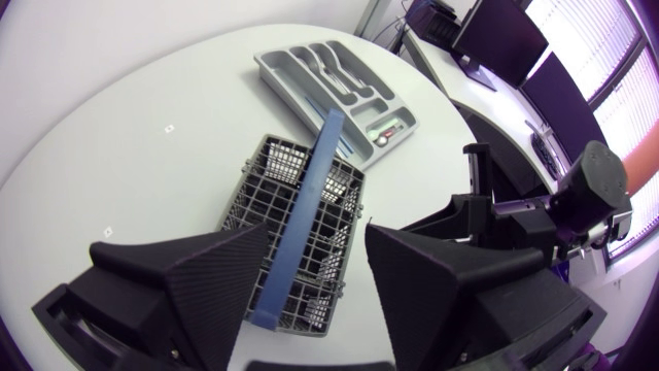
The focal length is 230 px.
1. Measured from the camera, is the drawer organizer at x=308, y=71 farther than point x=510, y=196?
no
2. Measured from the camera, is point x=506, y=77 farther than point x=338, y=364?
yes
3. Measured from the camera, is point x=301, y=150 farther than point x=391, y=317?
yes
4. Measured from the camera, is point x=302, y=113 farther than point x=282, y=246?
yes
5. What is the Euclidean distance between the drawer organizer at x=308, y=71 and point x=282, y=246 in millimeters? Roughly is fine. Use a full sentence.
Between the drawer organizer at x=308, y=71 and point x=282, y=246, the distance is 450 millimeters.
